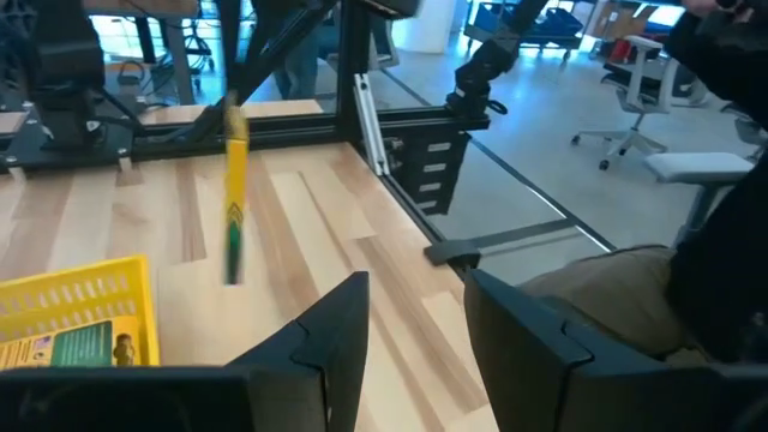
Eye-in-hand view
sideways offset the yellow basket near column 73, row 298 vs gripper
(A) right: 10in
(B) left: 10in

B

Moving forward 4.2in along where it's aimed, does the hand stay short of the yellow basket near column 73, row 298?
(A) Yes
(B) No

A

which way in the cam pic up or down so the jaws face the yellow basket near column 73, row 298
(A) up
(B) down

B

